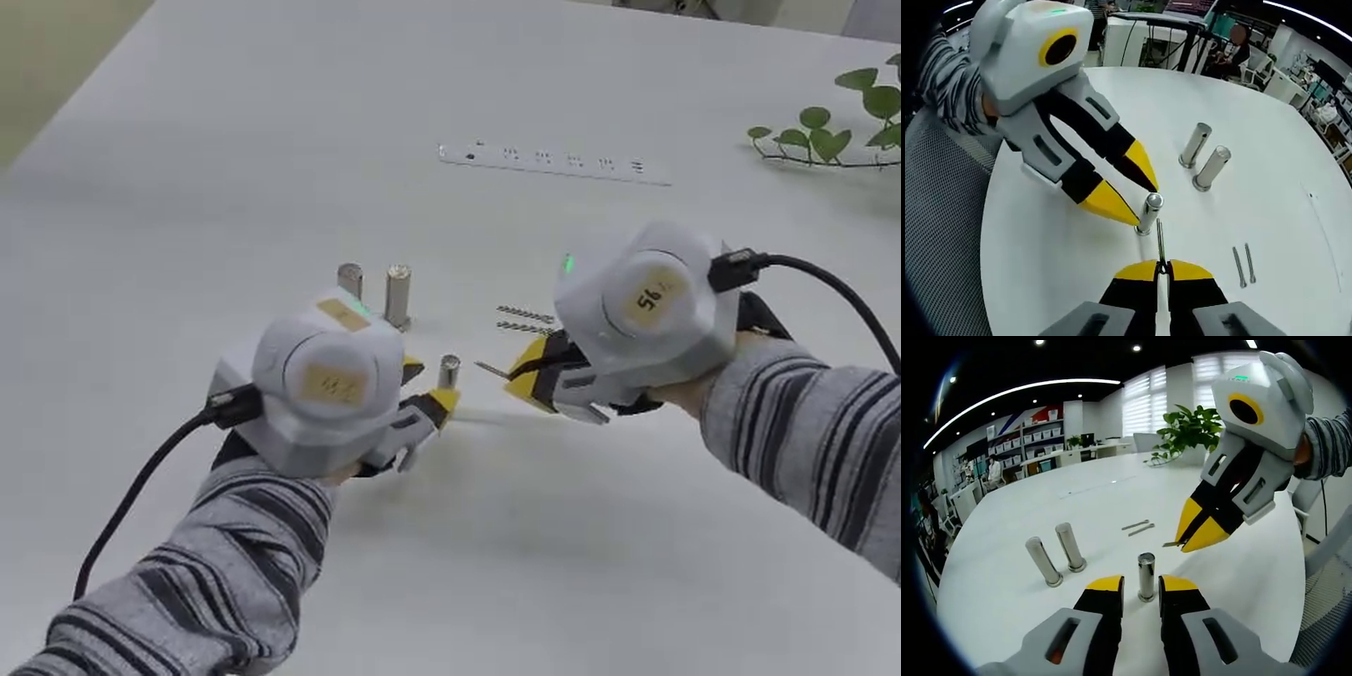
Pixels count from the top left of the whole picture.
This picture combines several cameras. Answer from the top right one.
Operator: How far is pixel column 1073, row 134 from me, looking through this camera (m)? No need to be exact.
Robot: About 0.26 meters.
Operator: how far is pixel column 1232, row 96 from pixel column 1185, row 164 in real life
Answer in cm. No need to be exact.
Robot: Just about 37 centimeters.
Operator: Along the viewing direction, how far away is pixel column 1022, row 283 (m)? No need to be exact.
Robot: Pixel column 1022, row 283 sits about 0.12 meters away.
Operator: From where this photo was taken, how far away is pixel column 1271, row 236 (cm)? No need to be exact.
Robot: Estimated at 17 centimeters.
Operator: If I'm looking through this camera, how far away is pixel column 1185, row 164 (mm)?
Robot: That's 232 millimeters.
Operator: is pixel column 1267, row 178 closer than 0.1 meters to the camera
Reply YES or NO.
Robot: NO
